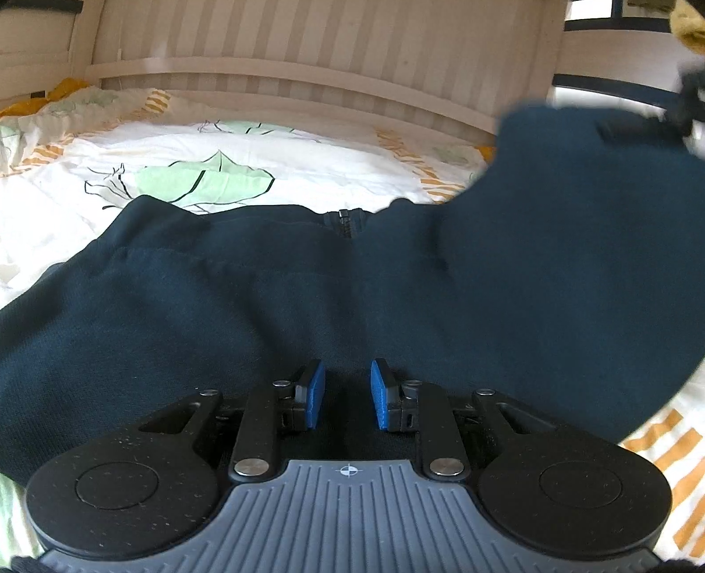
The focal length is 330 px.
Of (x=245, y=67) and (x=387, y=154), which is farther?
(x=245, y=67)

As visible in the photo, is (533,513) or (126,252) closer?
(533,513)

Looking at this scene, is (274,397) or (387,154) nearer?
(274,397)

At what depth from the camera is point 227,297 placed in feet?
0.52

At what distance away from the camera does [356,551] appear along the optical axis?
0.04 m

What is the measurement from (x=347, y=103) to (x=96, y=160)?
3.127 feet

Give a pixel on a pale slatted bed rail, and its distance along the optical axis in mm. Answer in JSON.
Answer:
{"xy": [307, 55], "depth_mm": 1011}

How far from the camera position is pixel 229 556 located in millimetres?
35

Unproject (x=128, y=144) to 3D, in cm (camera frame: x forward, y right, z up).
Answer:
(49.8, -44.3, 28.6)

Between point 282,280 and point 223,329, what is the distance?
0.146 feet

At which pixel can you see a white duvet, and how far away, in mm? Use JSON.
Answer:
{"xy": [196, 152], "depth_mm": 525}

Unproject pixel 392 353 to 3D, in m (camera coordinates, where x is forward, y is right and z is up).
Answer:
(0.151, 0.019, -0.031)

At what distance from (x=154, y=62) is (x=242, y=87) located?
1.302 feet

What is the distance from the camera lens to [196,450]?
0.06 metres

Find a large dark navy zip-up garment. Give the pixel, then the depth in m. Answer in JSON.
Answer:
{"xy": [264, 282], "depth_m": 0.173}

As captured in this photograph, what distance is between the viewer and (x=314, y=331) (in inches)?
6.16

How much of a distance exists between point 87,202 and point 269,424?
36.9 cm

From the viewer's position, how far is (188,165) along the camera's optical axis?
48.8 centimetres

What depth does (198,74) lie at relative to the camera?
976 millimetres

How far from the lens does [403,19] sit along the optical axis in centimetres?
95.6
